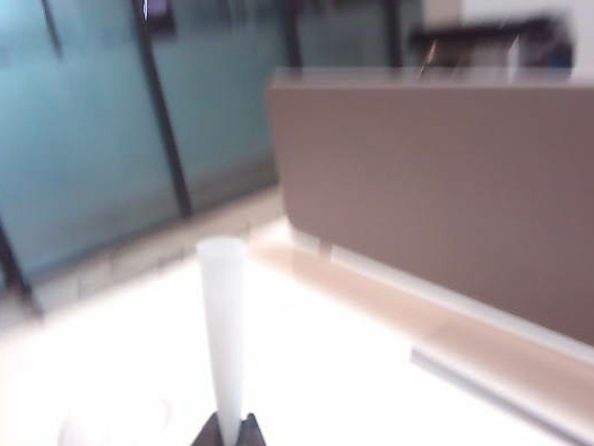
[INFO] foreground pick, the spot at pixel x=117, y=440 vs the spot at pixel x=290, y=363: The spot at pixel x=117, y=440.
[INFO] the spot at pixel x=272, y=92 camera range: 887 millimeters.
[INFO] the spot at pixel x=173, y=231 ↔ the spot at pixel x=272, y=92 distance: 2571 millimeters.
